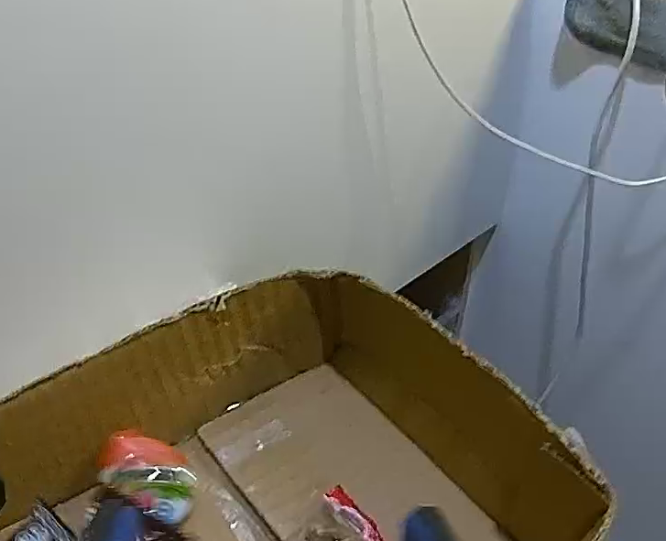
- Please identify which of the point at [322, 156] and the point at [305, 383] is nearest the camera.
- That's the point at [305, 383].
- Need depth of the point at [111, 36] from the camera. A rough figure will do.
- 0.24 m from the camera.
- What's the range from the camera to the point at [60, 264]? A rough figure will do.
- Looks like 0.28 m.
